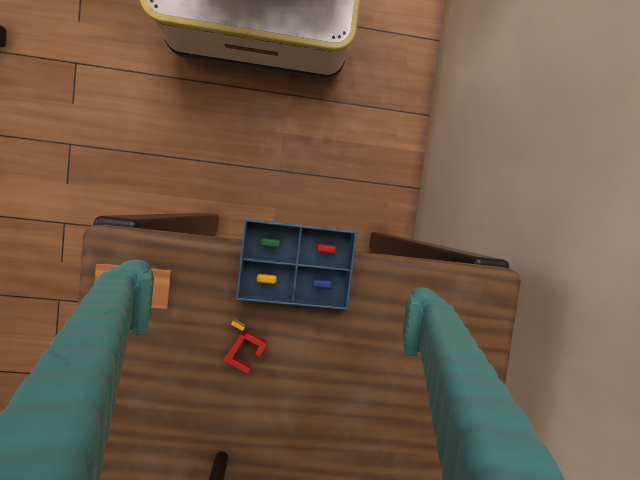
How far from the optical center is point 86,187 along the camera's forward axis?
1165mm

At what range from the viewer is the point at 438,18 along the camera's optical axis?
4.039 feet

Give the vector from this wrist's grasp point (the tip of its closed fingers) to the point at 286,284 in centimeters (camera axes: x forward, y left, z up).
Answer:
(19.7, 1.5, -0.8)

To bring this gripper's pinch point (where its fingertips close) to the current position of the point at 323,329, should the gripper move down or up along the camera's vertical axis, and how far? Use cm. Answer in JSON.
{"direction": "down", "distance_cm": 6.9}

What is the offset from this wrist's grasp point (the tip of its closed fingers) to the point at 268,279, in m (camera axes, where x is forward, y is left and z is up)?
(0.183, 0.036, 0.000)

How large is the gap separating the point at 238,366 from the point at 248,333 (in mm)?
44

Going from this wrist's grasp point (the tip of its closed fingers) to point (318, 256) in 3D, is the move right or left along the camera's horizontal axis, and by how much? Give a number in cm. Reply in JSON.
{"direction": "right", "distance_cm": 2.7}

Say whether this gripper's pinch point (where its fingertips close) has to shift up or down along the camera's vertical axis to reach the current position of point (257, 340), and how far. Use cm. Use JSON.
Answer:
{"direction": "down", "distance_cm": 7.9}

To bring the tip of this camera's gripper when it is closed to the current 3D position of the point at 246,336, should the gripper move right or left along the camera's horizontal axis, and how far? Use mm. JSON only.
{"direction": "left", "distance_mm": 65}

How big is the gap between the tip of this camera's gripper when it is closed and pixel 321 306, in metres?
0.186

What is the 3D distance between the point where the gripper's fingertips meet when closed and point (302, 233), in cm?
20.3

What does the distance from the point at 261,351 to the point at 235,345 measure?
3.4cm

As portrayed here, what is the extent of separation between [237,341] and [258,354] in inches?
1.25

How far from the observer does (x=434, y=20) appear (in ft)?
4.037

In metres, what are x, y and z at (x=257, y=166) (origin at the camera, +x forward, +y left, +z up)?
(1.211, 0.199, 0.234)

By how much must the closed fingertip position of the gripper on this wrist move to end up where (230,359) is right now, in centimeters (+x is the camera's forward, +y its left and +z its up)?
(18.8, 8.5, -10.2)

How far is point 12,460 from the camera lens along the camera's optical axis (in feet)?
0.244

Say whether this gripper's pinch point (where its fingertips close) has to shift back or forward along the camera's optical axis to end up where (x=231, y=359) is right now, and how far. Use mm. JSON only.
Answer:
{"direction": "forward", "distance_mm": 188}

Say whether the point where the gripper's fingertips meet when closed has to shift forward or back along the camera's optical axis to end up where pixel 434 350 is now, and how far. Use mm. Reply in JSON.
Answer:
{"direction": "back", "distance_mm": 105}

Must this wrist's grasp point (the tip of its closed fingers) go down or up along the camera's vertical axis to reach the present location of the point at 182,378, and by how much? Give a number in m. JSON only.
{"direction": "down", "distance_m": 0.130}
